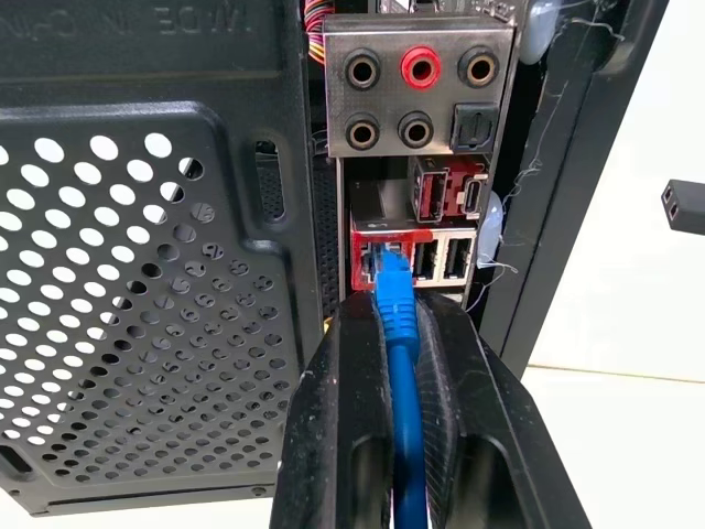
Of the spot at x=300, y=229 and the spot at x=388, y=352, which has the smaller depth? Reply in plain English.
That would be the spot at x=388, y=352.
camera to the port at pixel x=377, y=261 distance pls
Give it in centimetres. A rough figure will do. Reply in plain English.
The depth is 11 cm.
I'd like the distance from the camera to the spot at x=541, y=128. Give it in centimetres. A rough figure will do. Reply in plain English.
Roughly 10 cm.
